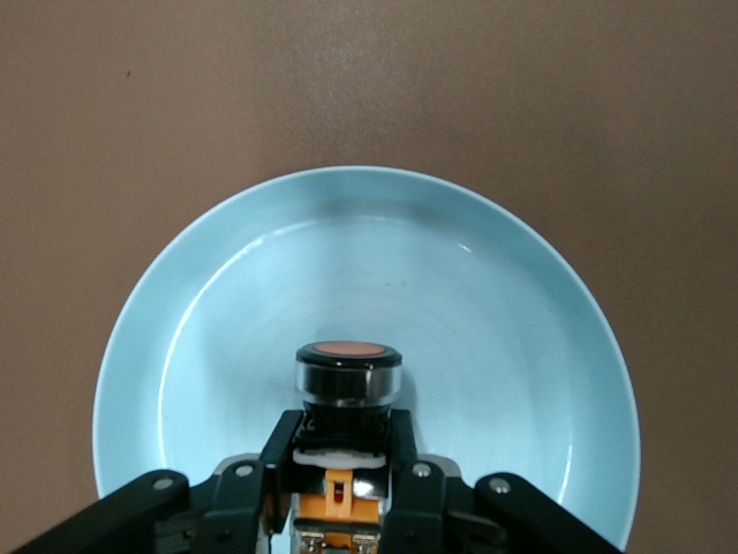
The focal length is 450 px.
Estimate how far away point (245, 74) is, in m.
0.180
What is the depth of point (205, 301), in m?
0.167
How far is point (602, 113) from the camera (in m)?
0.165
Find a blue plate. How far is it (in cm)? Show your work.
Position in the image: (398, 259)
Edge pixels: (118, 318), (627, 370)
Apparent size = sqrt((627 - 118)^2 + (370 - 318)^2) = 512 px
Real size: about 17.5 cm
Distance from the camera = focal length * real size / apparent size = 450 * 17.5 / 512 = 15.4 cm
